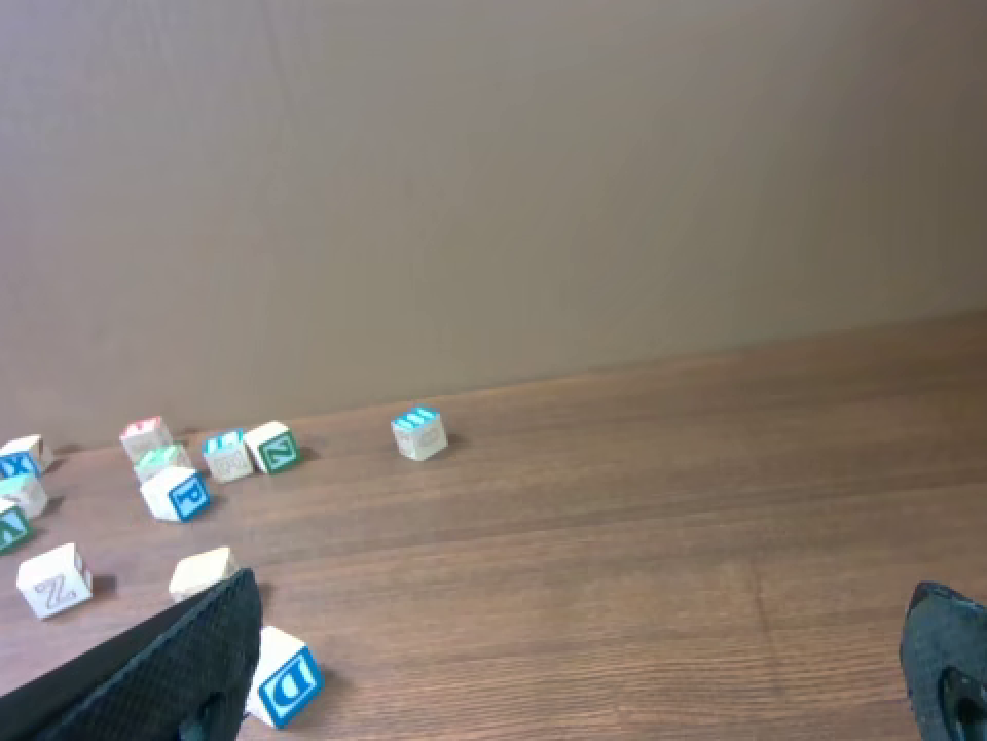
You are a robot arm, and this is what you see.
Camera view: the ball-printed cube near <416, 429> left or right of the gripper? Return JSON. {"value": "left"}
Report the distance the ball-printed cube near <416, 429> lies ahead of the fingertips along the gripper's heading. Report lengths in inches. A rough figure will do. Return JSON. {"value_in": 15}
